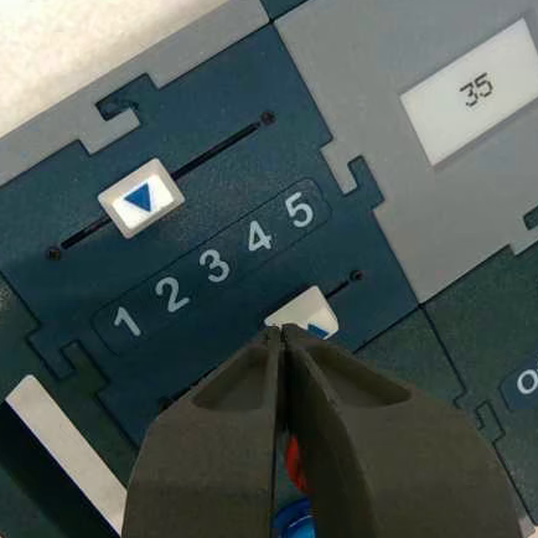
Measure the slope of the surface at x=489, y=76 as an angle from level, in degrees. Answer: 0°
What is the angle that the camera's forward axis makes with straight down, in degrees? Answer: 20°
